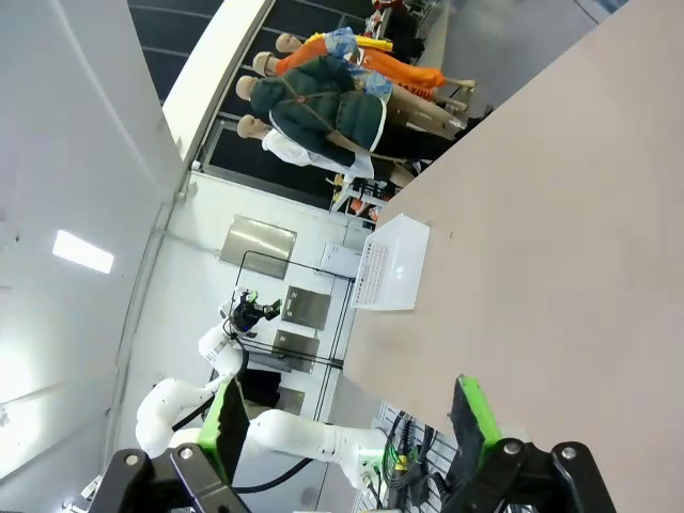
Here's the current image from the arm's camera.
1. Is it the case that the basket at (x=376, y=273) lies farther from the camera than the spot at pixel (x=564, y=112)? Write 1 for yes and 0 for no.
1
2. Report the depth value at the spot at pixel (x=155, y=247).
3.77m
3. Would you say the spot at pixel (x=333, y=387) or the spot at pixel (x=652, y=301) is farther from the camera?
the spot at pixel (x=333, y=387)
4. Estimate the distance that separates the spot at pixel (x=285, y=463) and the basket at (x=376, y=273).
3.43m
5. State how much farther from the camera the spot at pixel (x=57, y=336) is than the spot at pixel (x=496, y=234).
1.50m
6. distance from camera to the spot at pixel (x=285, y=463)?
3.67m
